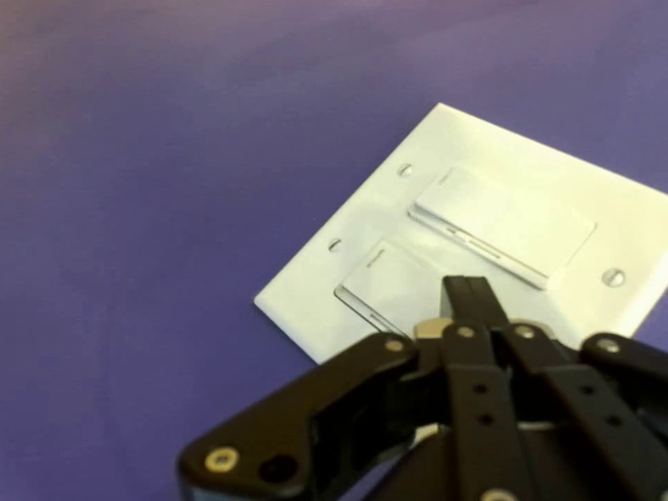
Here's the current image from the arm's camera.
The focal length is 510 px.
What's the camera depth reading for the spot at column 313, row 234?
about 23.9 centimetres
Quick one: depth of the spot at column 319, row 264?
about 22.8 centimetres
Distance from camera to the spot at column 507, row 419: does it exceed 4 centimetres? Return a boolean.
true
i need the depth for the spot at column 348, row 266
about 22.3 centimetres
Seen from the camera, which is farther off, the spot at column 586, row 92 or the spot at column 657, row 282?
the spot at column 586, row 92
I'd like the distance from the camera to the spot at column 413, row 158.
about 23.7 centimetres
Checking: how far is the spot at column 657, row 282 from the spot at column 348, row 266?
about 12.1 centimetres
